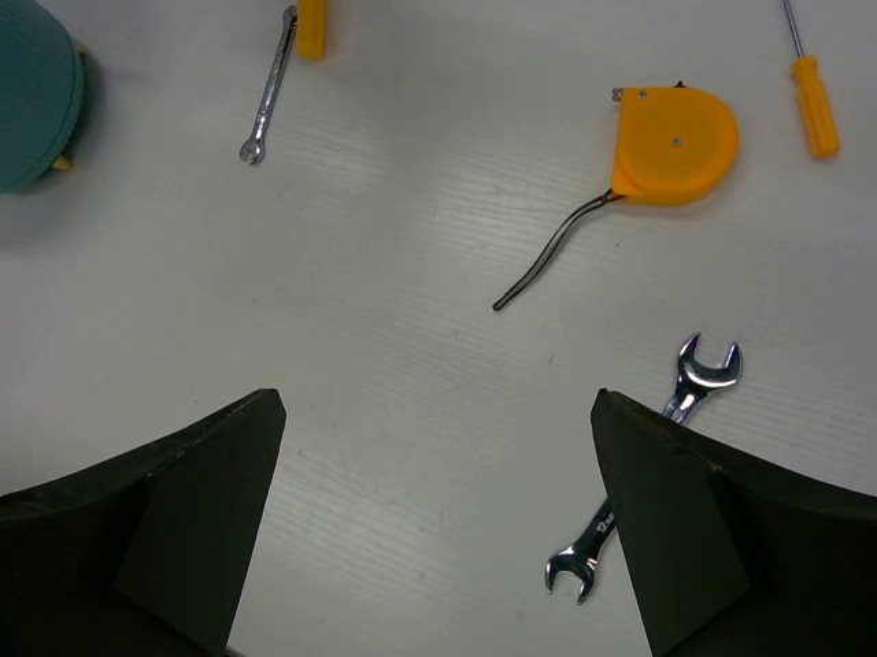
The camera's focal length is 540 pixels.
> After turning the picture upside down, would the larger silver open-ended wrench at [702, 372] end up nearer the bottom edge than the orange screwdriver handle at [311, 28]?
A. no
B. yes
A
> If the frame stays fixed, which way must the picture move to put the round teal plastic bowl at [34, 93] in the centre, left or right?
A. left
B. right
B
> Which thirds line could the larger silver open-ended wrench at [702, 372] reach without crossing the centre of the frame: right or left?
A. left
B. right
B
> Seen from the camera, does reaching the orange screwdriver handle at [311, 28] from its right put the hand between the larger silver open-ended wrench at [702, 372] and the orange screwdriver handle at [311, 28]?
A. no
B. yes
B
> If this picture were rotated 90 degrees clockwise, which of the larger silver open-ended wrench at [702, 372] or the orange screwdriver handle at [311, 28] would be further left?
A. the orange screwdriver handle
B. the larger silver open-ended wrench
B
